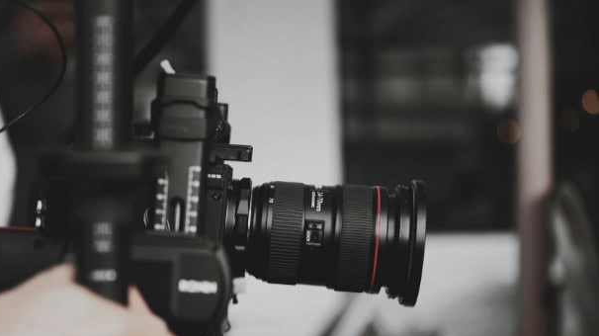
### What's the camera's distance to the red ring on lens near 377,239? (Unit: cm) Number only.
73.7

### Which has the larger distance to the camera, the spot at 350,241 or the spot at 165,80?
spot at 350,241

### Need the camera-distance difference: the lens zoom ring near 356,238 minus the spot at 156,271. (Unit: cm) Number only.
16.9

### Estimate the camera's range to the spot at 113,313. (Unit: cm) Number only.
51.4

